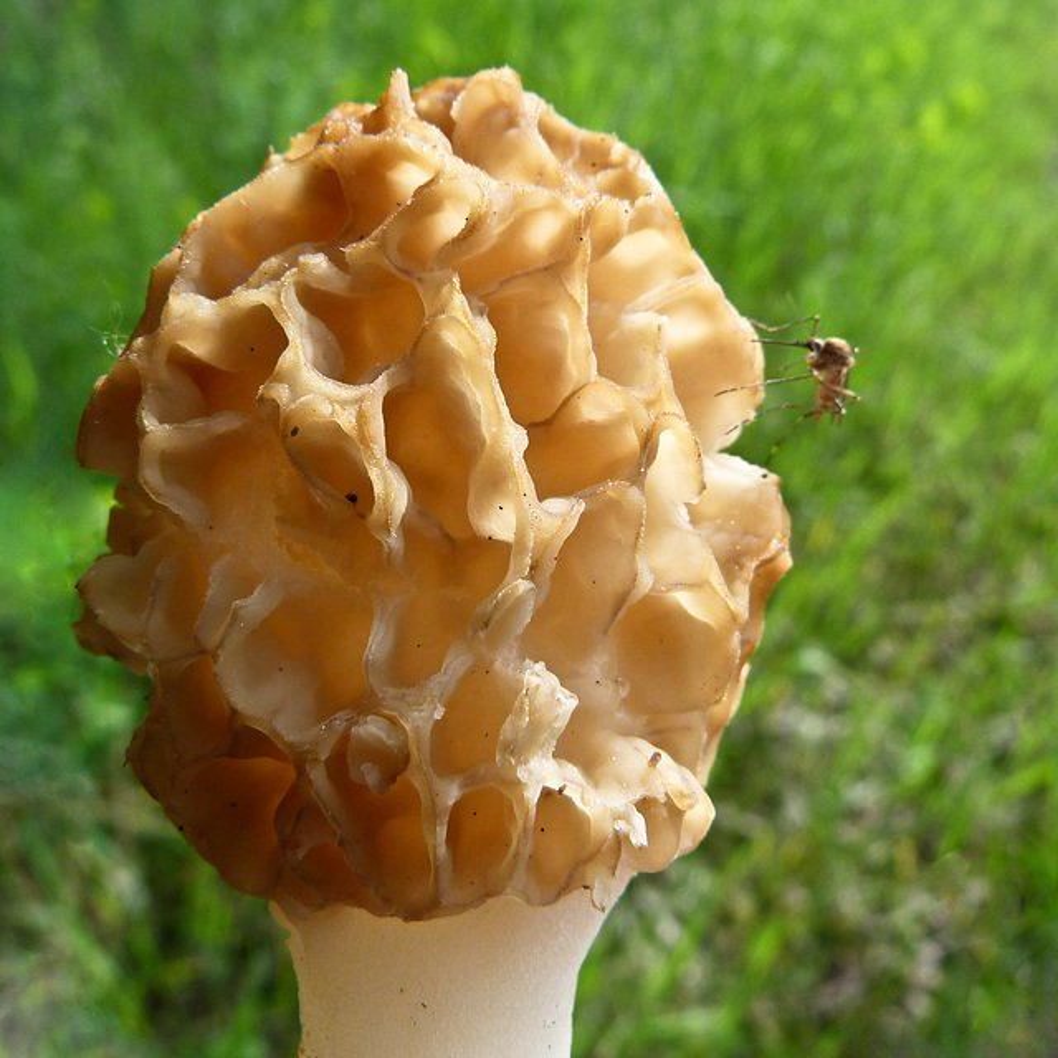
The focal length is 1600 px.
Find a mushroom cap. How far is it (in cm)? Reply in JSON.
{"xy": [433, 513], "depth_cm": 9.6}
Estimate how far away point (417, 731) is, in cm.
9.4
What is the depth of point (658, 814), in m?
0.099
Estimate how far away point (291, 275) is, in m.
0.096
